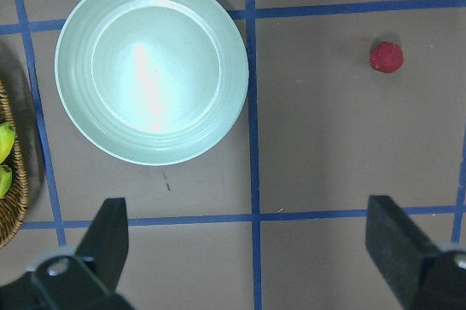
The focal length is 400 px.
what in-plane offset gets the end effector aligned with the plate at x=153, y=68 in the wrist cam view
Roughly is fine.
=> left by 3 inches, up by 1 inch
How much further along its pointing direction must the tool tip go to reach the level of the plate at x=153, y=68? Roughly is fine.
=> approximately 11 inches
